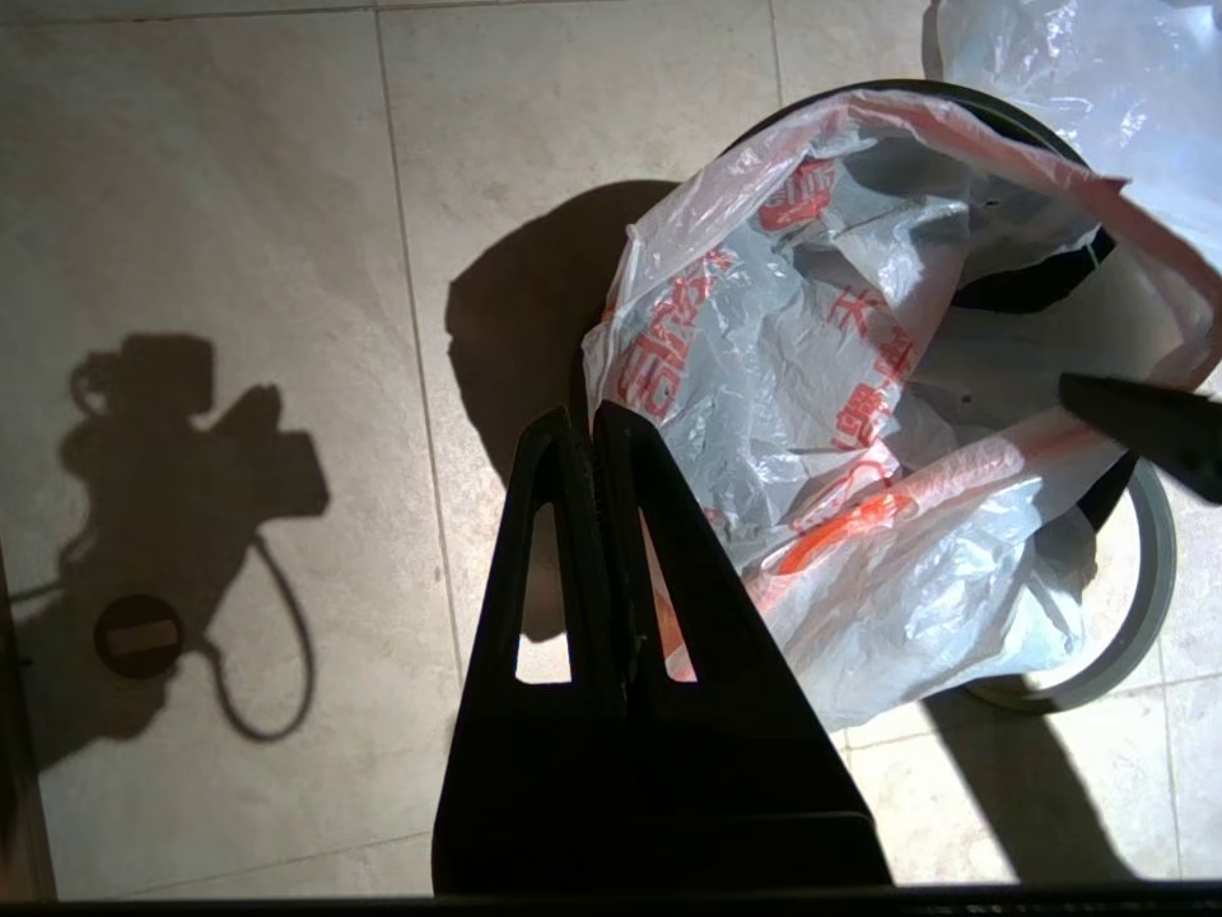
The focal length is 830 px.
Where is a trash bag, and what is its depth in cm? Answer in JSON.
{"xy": [825, 494], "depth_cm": 33.8}
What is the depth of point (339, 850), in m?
0.61
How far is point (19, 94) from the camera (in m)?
0.55
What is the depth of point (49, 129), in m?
0.55
